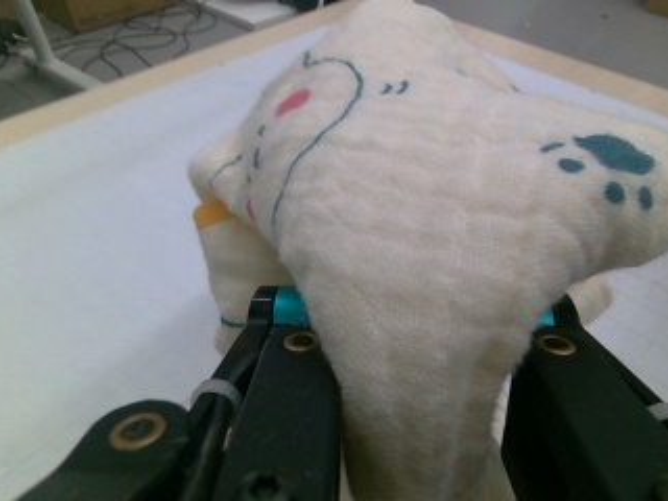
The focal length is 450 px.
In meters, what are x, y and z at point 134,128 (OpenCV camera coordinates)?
(-0.137, -0.084, 0.317)

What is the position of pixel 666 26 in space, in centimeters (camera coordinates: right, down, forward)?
(170.4, -114.8, 220.8)

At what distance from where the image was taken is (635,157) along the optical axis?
6.5cm

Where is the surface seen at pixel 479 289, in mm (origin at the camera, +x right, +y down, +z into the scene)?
(20, 5, 62)

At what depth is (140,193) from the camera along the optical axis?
270mm

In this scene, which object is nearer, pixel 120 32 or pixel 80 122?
pixel 80 122

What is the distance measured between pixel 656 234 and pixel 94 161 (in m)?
0.30

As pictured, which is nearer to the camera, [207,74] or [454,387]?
[454,387]

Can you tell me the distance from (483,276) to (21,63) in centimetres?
215.8

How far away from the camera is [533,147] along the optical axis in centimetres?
6.8

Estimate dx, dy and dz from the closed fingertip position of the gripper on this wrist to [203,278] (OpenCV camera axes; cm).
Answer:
(-8.0, 0.8, 11.4)

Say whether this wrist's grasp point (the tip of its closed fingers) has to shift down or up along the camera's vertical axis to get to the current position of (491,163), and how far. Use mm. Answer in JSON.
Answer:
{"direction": "up", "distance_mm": 20}

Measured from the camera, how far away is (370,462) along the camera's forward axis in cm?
6.9

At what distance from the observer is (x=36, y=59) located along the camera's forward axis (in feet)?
5.30

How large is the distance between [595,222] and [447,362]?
0.03 metres

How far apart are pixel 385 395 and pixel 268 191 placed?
44mm

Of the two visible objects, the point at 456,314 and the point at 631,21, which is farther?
the point at 631,21

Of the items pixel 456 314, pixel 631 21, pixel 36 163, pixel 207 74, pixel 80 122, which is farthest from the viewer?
pixel 631 21

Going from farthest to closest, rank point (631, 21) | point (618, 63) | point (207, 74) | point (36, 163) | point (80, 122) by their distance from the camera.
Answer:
point (631, 21) → point (618, 63) → point (207, 74) → point (80, 122) → point (36, 163)

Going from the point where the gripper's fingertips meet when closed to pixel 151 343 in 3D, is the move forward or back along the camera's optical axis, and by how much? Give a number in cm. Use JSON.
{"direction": "forward", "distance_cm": 8.9}

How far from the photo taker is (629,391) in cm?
6.1

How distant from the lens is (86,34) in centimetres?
192.6

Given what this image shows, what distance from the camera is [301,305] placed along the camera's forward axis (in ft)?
0.29

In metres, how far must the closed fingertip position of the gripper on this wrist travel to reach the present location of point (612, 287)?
0.17

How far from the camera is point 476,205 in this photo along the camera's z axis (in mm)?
66

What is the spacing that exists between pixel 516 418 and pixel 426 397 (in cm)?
1.9

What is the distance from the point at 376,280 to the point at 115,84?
37.3 centimetres
